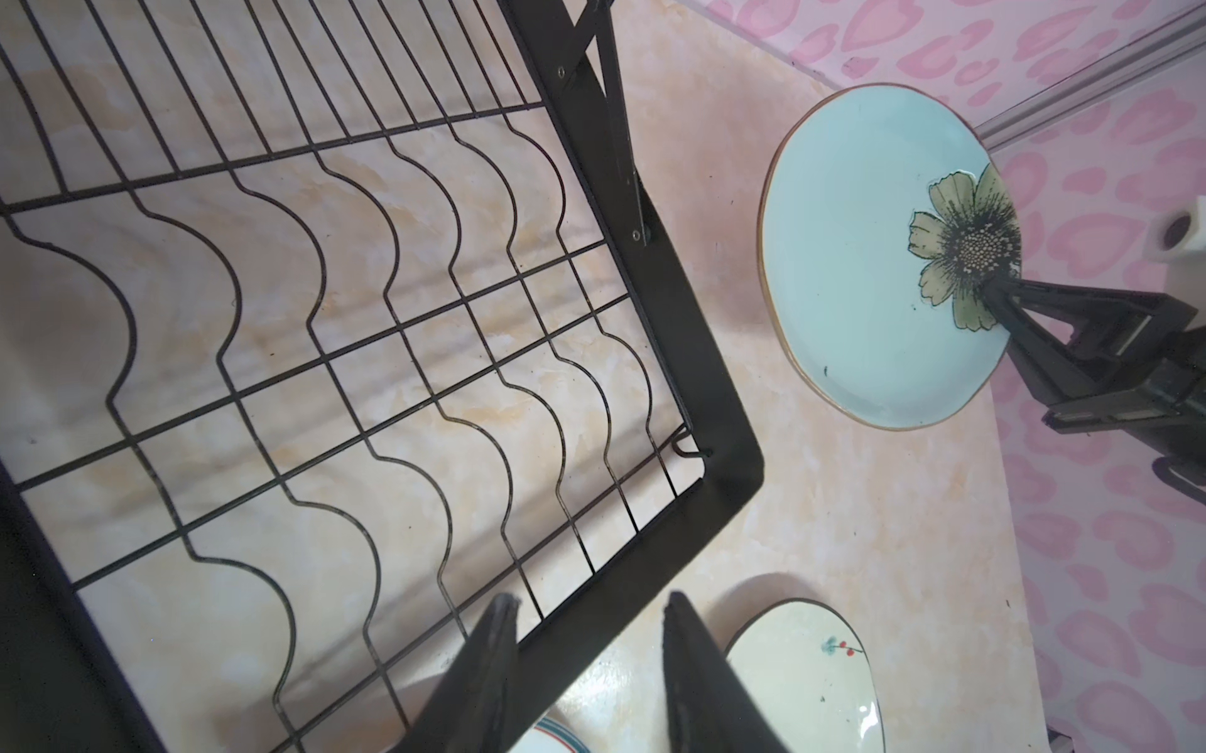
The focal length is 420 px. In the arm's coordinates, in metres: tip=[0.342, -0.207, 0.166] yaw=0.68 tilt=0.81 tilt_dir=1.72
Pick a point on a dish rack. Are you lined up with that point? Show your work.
Dish rack: at (362, 378)
Spot straight below the gripper: (458, 532)
Gap right in the picture ≈ -0.052 m
Gap up in the picture ≈ 0.073 m
Picture right, in the arm's axes = (cos(yaw), sin(yaw)) = (cos(0.68), sin(0.68)) = (0.778, 0.629)
Picture up, in the arm's axes = (-sin(yaw), cos(yaw)) = (-0.629, 0.778)
Move = gap right × picture right + gap up × picture up = -0.052 × (0.778, 0.629) + 0.073 × (-0.629, 0.778) = (-0.086, 0.024) m
New position = tip + move = (0.342, -0.207) + (-0.086, 0.024) = (0.256, -0.183) m
Distance to move = √((-0.086)² + 0.024²) = 0.089 m
Lined up (within 0.02 m)? 0.089 ≥ 0.02, so no
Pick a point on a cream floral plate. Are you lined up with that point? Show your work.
Cream floral plate: at (889, 218)
Spot straight below the gripper: (458, 532)
Gap right in the picture ≈ 0.231 m
Gap up in the picture ≈ 0.174 m
Picture right, in the arm's axes = (cos(yaw), sin(yaw)) = (cos(0.68), sin(0.68)) = (0.778, 0.629)
Picture up, in the arm's axes = (-sin(yaw), cos(yaw)) = (-0.629, 0.778)
Move = gap right × picture right + gap up × picture up = 0.231 × (0.778, 0.629) + 0.174 × (-0.629, 0.778) = (0.070, 0.281) m
New position = tip + move = (0.342, -0.207) + (0.070, 0.281) = (0.412, 0.074) m
Distance to move = √(0.070² + 0.281²) = 0.290 m
Lined up (within 0.02 m)? 0.290 ≥ 0.02, so no
